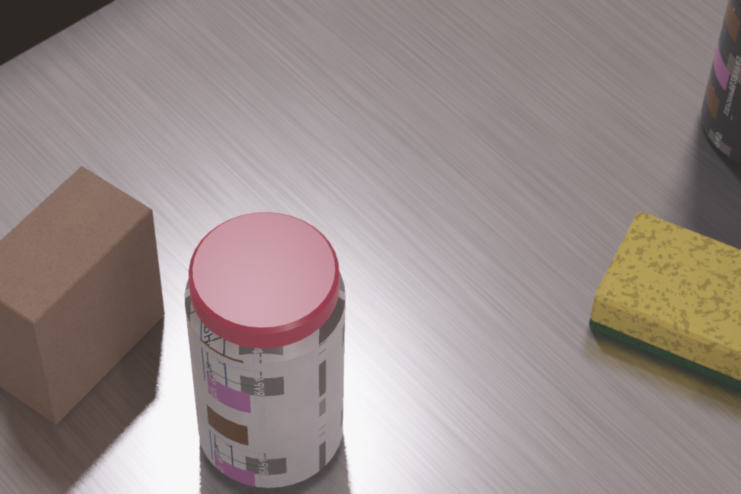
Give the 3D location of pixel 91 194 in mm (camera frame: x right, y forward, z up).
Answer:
(-133, 868, 25)

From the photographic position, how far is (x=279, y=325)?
769 millimetres

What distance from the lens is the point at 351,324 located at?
93.3 centimetres

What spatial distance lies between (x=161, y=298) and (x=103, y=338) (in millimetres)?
45

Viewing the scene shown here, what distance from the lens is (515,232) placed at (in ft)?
3.185

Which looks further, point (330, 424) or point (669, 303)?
point (669, 303)

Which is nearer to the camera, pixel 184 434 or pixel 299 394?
pixel 299 394

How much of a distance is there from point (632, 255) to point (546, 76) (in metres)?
0.154

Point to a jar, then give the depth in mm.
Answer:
(267,348), 781 mm

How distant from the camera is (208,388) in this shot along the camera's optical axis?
2.682 feet

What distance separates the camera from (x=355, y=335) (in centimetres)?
92.9

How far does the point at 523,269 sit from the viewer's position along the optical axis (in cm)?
95.6

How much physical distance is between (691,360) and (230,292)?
0.262 metres

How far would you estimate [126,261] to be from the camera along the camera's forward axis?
868 mm

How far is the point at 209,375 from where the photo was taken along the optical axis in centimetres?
80.7

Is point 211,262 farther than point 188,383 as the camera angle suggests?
No

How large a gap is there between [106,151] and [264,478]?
233 millimetres

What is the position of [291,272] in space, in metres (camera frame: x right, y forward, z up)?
(-0.034, 0.786, -0.011)
